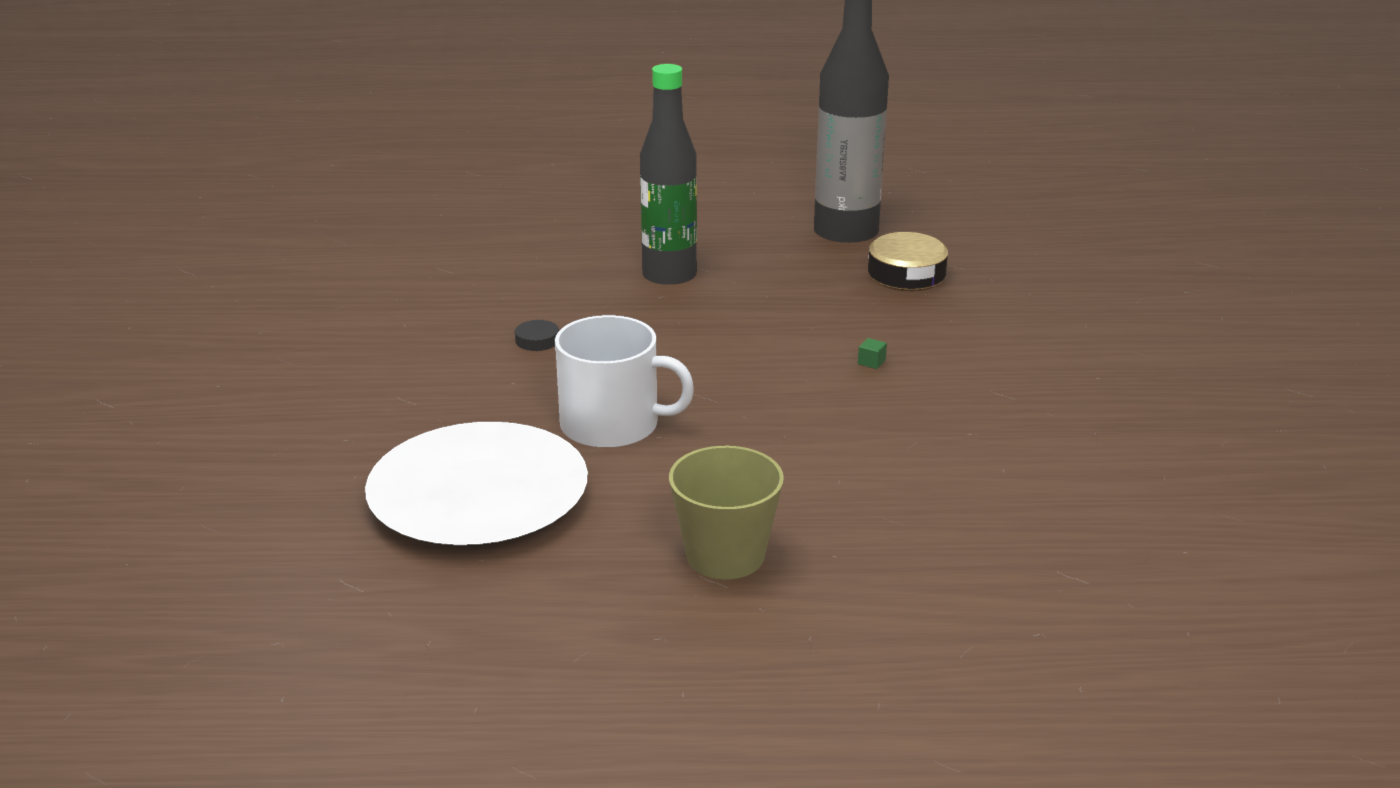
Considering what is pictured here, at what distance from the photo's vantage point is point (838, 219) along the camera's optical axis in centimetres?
170.0

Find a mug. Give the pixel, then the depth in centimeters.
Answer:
(612, 387), 130.5 centimeters

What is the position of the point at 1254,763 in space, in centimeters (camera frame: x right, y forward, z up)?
(37.0, 99.6, -24.7)

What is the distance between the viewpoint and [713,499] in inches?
47.52

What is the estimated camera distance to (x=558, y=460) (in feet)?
4.241

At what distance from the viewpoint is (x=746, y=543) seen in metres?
1.148

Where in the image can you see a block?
(872, 353)

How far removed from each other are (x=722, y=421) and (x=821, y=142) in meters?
0.445

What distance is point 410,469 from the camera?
4.217 ft

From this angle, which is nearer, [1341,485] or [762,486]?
[762,486]

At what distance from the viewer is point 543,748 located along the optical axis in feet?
3.309

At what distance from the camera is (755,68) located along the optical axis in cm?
225.3

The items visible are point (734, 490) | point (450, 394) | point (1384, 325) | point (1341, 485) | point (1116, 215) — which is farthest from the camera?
point (1116, 215)

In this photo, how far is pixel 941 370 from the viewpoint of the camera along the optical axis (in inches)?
57.30

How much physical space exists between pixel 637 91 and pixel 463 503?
1.060 meters

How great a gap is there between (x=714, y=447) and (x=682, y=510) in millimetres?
73

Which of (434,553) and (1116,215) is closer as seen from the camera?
(434,553)

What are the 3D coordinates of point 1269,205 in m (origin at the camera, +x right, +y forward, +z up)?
(0.689, 1.804, 0.228)

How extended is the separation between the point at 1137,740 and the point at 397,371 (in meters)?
0.781
